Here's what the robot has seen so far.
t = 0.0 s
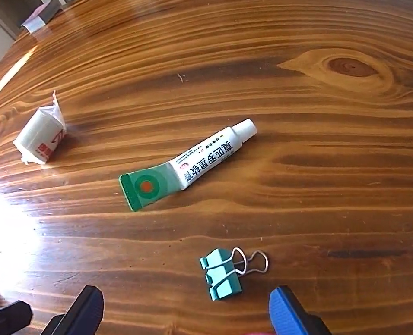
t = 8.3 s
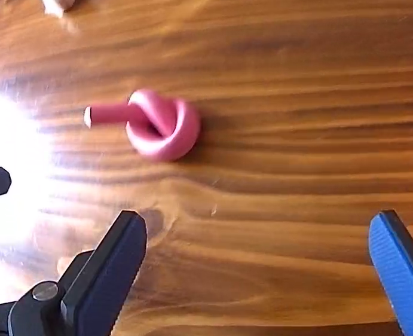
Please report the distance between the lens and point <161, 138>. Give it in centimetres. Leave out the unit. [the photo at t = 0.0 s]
19.7
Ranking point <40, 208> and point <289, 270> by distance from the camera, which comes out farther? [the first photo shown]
point <40, 208>
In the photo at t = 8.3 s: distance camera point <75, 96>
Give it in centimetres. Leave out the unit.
31.9
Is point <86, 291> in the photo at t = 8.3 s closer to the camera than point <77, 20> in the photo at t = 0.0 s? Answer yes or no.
yes
